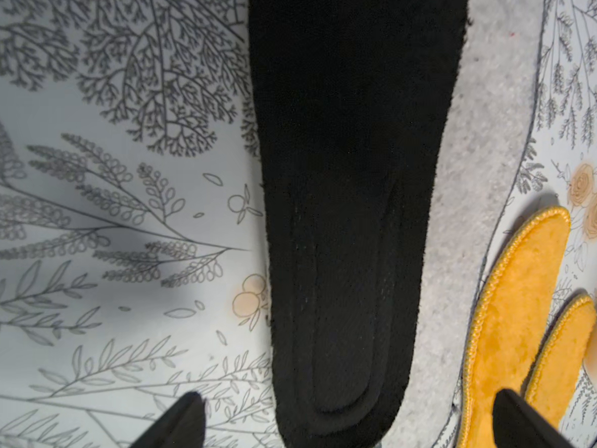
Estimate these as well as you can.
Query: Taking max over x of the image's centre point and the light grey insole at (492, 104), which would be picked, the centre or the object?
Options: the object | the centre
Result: the object
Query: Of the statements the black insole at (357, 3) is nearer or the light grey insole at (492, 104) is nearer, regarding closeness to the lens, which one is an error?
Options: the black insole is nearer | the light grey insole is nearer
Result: the light grey insole is nearer
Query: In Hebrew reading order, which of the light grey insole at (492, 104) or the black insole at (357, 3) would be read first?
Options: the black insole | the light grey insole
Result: the light grey insole
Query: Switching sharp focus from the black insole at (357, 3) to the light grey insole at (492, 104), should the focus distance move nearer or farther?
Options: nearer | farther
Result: farther
